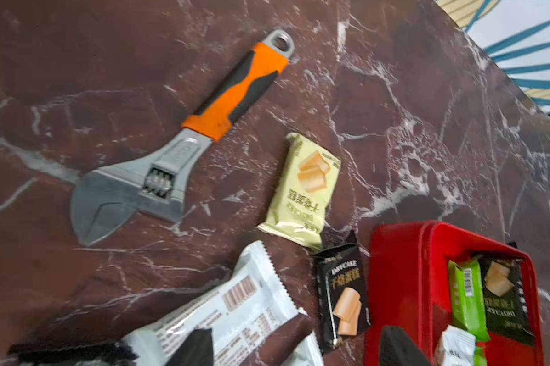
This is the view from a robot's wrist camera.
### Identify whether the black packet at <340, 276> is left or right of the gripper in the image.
right

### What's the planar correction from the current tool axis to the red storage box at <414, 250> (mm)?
94 millimeters right; 77 millimeters down

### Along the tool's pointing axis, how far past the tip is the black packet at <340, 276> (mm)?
113 millimeters

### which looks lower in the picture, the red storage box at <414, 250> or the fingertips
the fingertips

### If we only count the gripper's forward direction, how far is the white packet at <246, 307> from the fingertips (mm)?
72 millimeters

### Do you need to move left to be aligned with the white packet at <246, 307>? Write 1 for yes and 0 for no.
1

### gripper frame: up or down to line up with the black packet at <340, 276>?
down

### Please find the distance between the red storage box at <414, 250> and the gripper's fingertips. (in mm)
175 millimeters

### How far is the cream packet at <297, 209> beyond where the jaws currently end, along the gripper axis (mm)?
129 millimeters

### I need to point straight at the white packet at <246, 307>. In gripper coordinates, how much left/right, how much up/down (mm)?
31 millimeters left; 73 millimeters down

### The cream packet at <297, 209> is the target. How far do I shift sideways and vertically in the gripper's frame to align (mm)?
2 millimeters right; 43 millimeters down

